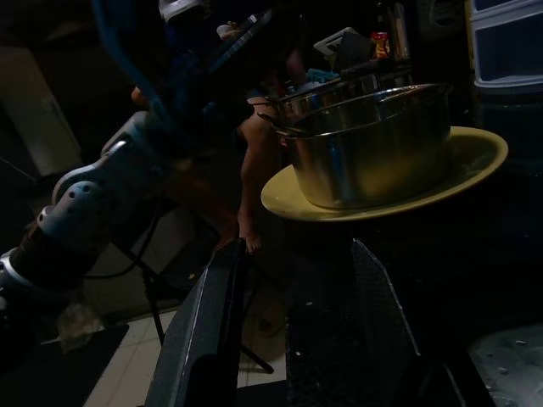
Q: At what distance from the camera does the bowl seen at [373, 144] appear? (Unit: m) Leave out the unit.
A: 0.243
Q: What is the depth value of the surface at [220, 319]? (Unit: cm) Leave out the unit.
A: 7.3
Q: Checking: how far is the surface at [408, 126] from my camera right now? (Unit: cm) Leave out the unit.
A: 23.9
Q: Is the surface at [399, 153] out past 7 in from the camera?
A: yes
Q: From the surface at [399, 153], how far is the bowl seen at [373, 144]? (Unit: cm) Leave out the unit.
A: 2.0
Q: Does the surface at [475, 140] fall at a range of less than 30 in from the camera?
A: yes
